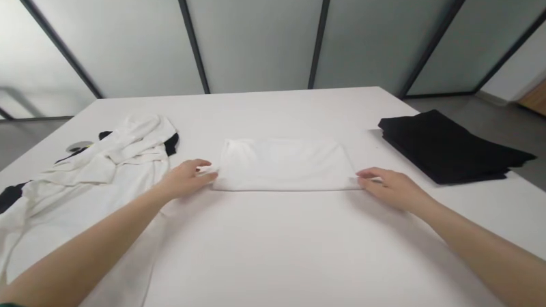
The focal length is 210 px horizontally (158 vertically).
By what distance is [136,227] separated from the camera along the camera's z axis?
30.9cm

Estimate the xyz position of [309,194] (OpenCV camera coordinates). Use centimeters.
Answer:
(7.6, 11.4, 45.7)

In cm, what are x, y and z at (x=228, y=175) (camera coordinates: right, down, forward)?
(-10.2, 6.6, 47.2)

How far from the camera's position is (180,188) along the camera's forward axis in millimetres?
353

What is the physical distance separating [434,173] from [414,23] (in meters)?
1.96

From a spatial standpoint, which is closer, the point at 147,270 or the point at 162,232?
the point at 147,270

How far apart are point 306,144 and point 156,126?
0.46m

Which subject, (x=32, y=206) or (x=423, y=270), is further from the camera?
(x=32, y=206)

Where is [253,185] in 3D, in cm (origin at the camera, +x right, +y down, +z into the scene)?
(-4.4, 9.3, 45.8)

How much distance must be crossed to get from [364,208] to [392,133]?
31.7cm

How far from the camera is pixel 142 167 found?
49.9cm

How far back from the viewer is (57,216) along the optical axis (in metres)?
0.38

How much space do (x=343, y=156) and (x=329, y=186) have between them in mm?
124

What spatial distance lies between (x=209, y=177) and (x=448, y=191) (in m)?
0.51

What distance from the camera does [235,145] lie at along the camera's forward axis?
551 mm

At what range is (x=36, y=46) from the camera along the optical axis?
1471 mm

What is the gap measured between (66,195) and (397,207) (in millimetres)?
637

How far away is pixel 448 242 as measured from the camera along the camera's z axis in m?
0.34

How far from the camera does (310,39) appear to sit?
68.50 inches

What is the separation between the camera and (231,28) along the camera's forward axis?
1561 millimetres

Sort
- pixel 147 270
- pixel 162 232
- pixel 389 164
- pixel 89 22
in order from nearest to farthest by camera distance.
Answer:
pixel 147 270, pixel 162 232, pixel 389 164, pixel 89 22

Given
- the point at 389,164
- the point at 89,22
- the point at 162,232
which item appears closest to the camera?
the point at 162,232
